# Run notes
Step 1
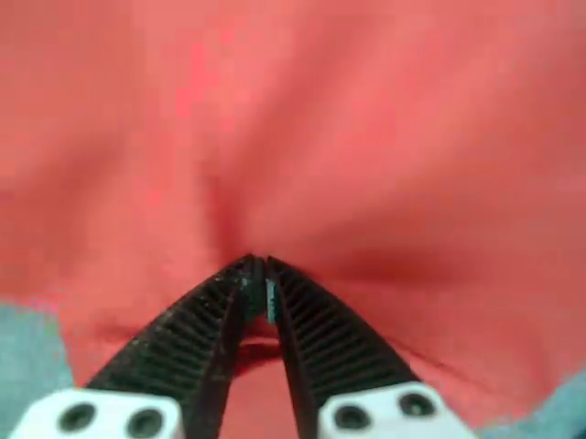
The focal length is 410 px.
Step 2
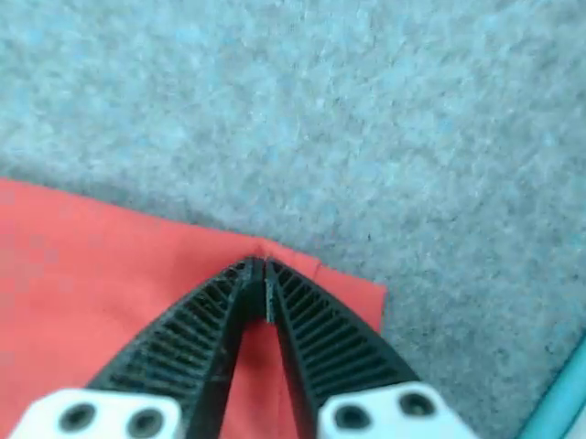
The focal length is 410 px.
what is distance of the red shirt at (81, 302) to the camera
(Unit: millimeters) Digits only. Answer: 121
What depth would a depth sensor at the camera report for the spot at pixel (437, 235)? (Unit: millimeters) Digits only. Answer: 125
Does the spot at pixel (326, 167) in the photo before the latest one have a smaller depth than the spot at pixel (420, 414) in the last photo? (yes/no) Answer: No
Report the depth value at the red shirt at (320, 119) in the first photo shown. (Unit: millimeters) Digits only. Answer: 115
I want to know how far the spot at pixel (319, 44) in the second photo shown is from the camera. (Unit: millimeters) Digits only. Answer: 115
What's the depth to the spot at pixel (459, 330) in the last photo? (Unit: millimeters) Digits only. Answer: 130
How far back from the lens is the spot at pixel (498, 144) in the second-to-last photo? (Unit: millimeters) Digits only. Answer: 110
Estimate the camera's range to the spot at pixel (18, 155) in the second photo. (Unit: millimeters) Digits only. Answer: 118
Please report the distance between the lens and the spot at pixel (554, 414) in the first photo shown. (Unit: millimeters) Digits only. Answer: 156
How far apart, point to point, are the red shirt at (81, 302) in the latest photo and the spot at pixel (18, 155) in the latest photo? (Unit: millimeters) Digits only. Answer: 46
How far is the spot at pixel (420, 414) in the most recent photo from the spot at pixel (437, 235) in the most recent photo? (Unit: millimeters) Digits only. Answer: 61
